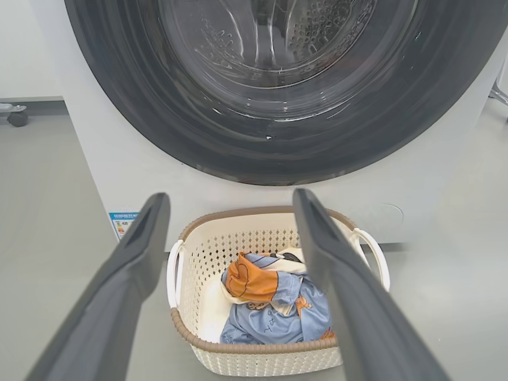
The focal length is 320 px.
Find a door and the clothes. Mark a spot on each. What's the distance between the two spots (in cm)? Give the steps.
Door: at (121, 77), depth ≈ 39.0 cm
Clothes: at (274, 306), depth ≈ 47.4 cm
Gap across the image ≈ 37.7 cm
Depth gap = 47.4 - 39.0 = 8.4 cm
Distance = √(gap across the image² + depth gap²) = √(37.7² + 8.4²) = 38.6 cm
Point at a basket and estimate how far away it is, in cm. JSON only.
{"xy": [263, 362], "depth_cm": 39.3}
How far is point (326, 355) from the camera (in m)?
0.40
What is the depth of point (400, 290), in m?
0.56
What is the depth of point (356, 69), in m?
0.43
